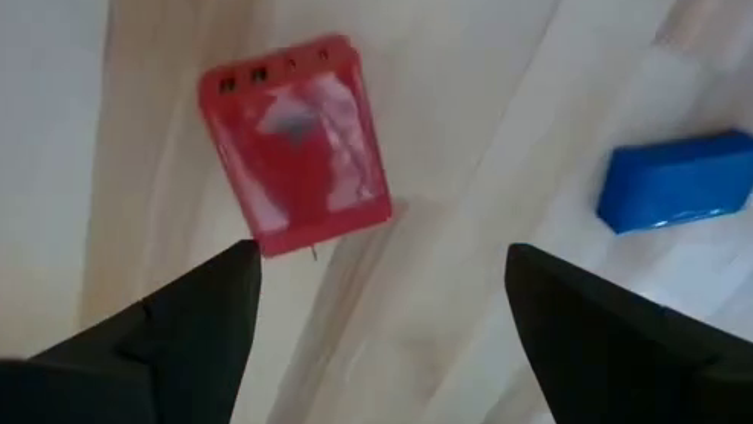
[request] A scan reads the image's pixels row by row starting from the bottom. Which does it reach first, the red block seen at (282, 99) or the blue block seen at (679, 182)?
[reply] The blue block.
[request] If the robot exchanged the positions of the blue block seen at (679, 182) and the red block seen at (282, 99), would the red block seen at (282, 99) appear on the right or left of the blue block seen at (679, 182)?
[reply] Right.
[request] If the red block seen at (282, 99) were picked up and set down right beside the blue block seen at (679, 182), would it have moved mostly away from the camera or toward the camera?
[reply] Away from the camera.
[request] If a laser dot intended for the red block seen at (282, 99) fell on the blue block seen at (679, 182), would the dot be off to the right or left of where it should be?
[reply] Right.
